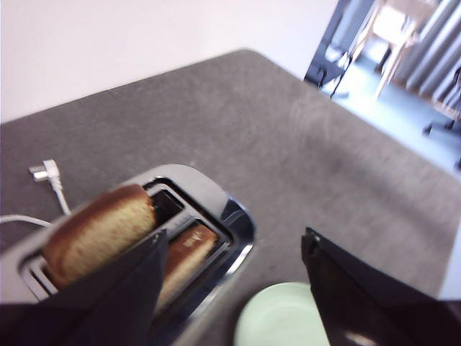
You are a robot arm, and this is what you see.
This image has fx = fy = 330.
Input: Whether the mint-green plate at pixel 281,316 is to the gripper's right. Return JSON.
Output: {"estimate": true}
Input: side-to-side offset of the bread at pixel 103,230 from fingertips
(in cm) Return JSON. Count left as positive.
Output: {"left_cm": 12.0}
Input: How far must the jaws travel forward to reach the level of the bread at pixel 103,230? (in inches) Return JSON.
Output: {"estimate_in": 6.0}
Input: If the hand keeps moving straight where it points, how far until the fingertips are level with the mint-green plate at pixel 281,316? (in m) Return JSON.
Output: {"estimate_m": 0.268}
